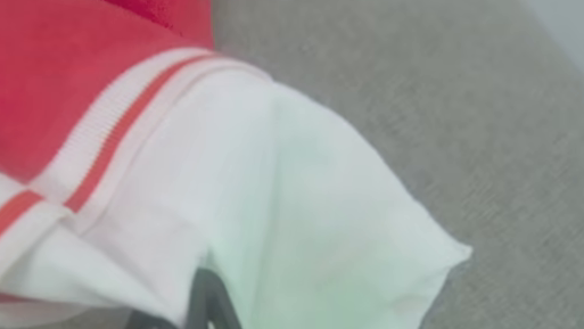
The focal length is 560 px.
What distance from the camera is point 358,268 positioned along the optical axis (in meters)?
0.127

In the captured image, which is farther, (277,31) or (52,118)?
(277,31)

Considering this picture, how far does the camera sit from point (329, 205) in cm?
12.6

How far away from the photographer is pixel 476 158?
0.720 ft

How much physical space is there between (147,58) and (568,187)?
0.171m

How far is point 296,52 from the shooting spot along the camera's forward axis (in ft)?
0.677

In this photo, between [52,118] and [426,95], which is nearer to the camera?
[52,118]

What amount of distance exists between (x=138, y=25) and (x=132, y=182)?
0.169 feet

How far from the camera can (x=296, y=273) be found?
0.122m

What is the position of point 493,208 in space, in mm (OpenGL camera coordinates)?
(68, -16, -213)

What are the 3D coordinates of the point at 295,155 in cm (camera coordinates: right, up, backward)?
(0.0, 0.2, -12.6)

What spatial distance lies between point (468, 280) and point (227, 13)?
0.121m

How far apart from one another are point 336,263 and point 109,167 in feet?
0.172

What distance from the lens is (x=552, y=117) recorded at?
242mm

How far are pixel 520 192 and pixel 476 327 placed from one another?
0.055 meters

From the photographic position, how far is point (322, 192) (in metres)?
0.126

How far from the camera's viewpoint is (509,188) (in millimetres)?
220

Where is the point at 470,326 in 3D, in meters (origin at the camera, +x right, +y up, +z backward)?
(0.056, -0.052, -0.193)

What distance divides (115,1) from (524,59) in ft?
0.551

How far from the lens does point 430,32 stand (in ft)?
0.771
